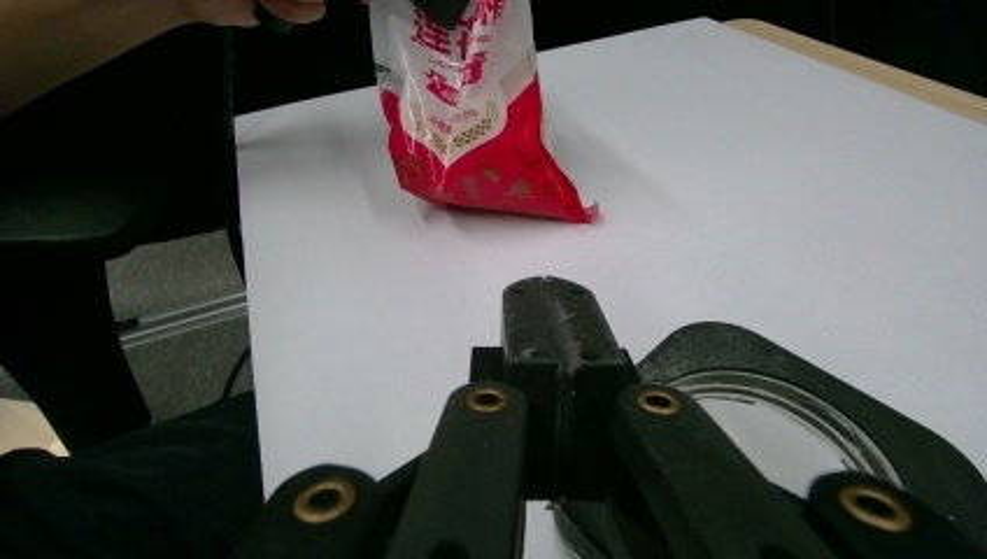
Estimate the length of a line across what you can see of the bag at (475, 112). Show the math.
Real span ≈ 8.6 cm
Endpoints: (390, 128), (541, 100)
Span in pixels = √((541 - 390)² + (128 - 100)²) = 154 px
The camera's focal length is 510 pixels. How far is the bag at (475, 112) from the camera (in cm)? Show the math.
Depth = focal length · real span / span in pixels = 510 · 8.6 / 154 = 28.5 cm
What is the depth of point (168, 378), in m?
1.059
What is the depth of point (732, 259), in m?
0.276
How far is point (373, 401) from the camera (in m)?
0.223
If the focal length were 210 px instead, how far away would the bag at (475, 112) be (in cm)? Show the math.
Depth = focal length · real span / span in pixels = 210 · 8.6 / 154 = 11.7 cm
